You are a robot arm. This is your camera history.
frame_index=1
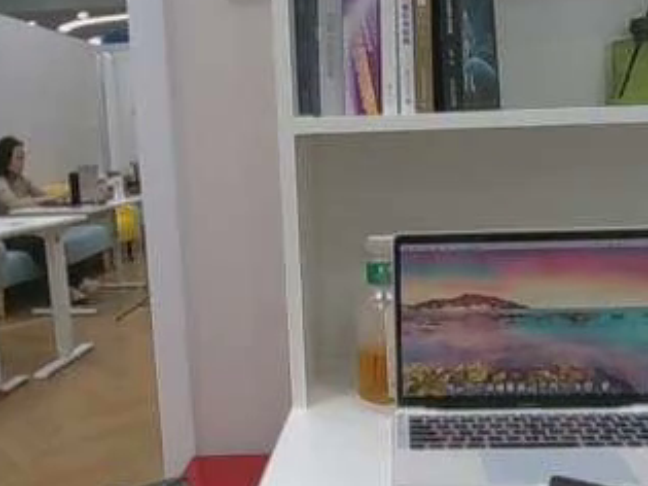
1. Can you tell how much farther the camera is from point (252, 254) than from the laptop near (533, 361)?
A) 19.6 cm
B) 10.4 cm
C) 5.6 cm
C) 5.6 cm
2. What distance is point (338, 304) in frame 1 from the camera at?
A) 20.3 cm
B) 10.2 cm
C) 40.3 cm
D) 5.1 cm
A) 20.3 cm
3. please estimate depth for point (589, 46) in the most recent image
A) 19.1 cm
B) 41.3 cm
A) 19.1 cm
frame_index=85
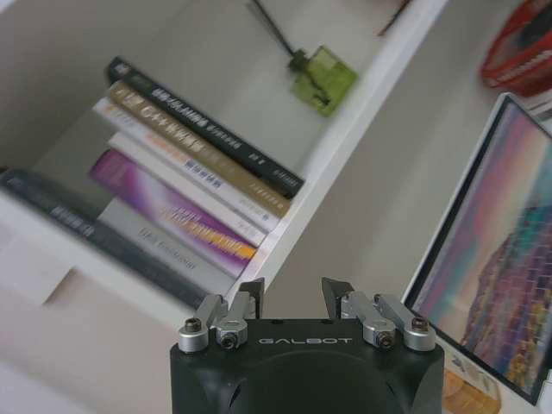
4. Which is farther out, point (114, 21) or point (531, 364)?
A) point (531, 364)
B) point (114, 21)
B) point (114, 21)
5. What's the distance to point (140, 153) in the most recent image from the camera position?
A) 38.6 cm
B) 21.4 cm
A) 38.6 cm
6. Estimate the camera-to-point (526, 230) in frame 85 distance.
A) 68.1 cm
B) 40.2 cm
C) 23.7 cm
B) 40.2 cm
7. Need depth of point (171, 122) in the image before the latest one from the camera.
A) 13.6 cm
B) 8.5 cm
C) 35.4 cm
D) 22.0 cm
D) 22.0 cm
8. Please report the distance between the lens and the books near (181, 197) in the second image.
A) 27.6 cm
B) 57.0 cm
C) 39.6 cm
C) 39.6 cm
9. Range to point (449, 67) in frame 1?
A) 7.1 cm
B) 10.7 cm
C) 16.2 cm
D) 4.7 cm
C) 16.2 cm
